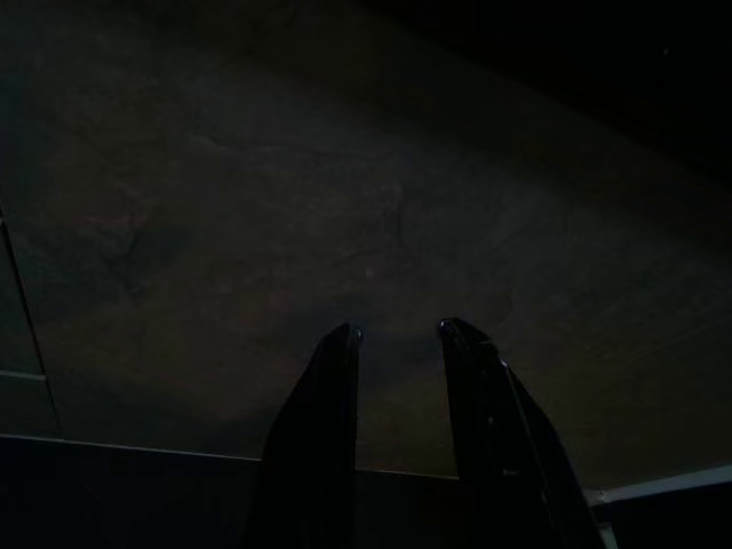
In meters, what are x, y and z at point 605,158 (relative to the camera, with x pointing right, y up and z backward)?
(0.103, 0.051, -0.203)

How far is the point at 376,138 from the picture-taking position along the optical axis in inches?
7.46

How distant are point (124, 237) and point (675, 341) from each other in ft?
1.170

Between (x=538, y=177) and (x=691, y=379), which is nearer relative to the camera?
(x=538, y=177)

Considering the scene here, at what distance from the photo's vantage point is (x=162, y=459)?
44.2cm

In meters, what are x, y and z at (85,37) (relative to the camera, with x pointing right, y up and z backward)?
(-0.095, 0.079, -0.155)

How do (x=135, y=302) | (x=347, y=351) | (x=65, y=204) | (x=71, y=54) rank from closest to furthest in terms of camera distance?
(x=347, y=351) → (x=71, y=54) → (x=65, y=204) → (x=135, y=302)

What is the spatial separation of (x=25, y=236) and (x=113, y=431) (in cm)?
24.0

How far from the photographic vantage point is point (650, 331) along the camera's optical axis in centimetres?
31.8

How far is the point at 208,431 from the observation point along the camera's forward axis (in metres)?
0.404

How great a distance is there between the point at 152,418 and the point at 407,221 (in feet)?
0.937

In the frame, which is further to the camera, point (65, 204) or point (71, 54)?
point (65, 204)

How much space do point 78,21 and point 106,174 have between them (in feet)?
0.204

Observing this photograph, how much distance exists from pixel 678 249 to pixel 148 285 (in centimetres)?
28.8

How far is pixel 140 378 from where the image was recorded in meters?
0.326

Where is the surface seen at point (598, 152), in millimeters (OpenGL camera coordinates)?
(98, 52, -201)

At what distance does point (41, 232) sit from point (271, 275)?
0.108 m

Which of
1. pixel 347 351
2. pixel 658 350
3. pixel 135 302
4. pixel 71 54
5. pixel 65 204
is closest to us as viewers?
pixel 347 351

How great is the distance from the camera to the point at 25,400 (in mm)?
349

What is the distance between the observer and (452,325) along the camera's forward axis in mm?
104

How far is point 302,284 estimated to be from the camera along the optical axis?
25.4cm

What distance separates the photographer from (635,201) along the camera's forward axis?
22.4 centimetres
